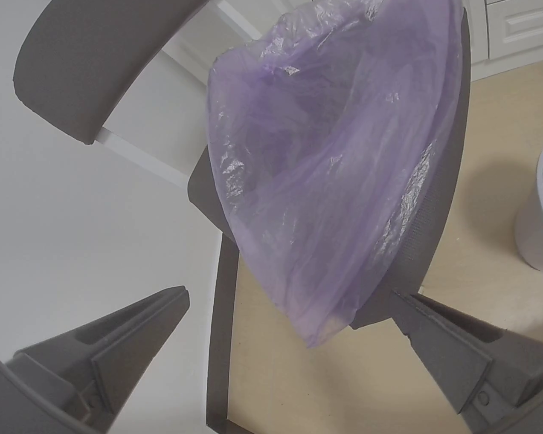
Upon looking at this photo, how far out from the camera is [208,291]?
0.748m

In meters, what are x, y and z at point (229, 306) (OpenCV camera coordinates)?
(-0.154, 0.329, 0.795)

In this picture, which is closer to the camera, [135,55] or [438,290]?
[135,55]

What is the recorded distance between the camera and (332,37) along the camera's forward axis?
211 millimetres

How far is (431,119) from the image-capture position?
0.345ft

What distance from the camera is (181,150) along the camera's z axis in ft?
2.463

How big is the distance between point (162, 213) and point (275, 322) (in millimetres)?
492

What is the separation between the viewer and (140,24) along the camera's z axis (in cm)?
23.8

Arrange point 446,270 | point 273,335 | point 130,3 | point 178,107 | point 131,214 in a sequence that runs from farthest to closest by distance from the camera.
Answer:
point 178,107 > point 273,335 > point 131,214 > point 446,270 > point 130,3

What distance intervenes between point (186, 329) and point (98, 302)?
0.280 m

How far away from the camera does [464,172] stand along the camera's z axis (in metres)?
0.436

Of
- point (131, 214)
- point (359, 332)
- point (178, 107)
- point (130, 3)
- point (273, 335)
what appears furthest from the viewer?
point (178, 107)

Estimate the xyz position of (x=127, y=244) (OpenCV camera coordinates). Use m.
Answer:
(-0.407, 0.088, 0.575)

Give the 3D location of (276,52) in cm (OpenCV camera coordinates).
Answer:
(0.3, -20.4, 23.0)

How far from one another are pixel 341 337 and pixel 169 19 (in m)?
0.780

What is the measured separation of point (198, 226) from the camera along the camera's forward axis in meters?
0.771

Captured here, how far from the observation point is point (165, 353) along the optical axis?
0.587 metres

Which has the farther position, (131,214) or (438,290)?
(131,214)

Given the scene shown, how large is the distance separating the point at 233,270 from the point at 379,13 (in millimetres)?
845

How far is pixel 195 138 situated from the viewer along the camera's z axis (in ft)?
2.623

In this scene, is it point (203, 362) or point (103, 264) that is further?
point (203, 362)

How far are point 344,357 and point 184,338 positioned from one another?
0.476 m

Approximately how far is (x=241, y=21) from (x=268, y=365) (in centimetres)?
91.6
